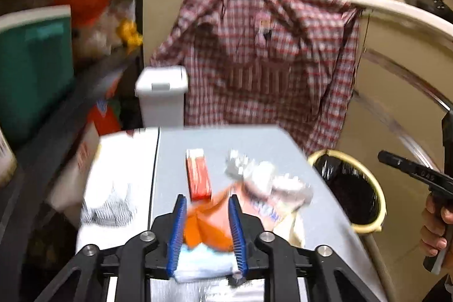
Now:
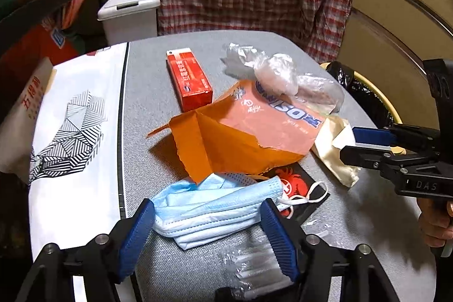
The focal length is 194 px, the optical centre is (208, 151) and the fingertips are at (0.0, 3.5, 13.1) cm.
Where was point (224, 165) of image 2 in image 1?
[206, 243]
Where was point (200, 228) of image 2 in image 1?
[190, 273]
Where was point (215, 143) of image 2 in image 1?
[203, 232]
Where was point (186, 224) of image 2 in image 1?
[182, 269]
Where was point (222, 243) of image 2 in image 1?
[201, 282]
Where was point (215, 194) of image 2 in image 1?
[200, 257]
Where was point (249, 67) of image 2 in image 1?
[240, 175]
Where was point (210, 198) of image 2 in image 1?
[197, 258]
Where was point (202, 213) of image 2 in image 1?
[192, 264]
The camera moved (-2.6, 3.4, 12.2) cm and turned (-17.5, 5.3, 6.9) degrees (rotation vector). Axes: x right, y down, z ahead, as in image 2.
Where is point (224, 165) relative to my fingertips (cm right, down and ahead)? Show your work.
Match in image 1: (206, 243)
Lens distortion: small
Without the rotation = (206, 243) rotated by (17.5, -5.3, -6.9) degrees = (196, 179)
Parallax in x = 196 − 224 = -28 px
Pixels from centre = 196 − 208 = -12 px
Depth = (focal length × move right − pixels from centre × move ahead) ÷ parallax = (194 × (-2.6) − (-12) × 12.2) ÷ (-28) = (-504.4 − (-146.4)) ÷ (-28) = -358 ÷ (-28) = 12.8 cm
Right of the camera = (x − centre x) × depth ÷ focal length = (224 − 208) × 12.8 ÷ 194 = 1.1 cm
Down from the camera = (y − centre y) × depth ÷ focal length = (165 − 151) × 12.8 ÷ 194 = 0.9 cm
From the fingertips = (right, down, depth) − fingertips = (1.1, 0.9, 12.8) − (0.0, 3.5, 13.1) = (1.1, -2.6, -0.3) cm
Would closing now pinch that exact spot? no
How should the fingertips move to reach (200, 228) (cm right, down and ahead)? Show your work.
Match in image 1: (190, 273)
Lens distortion: too large to triangulate
Depth ≈ 12.2 cm
Right of the camera ≈ -0.5 cm
Down from the camera ≈ 5.2 cm
From the fingertips = (right, down, depth) − fingertips = (-0.5, 5.2, 12.2) − (0.0, 3.5, 13.1) = (-0.5, 1.7, -0.9) cm
Would closing now pinch that exact spot? maybe
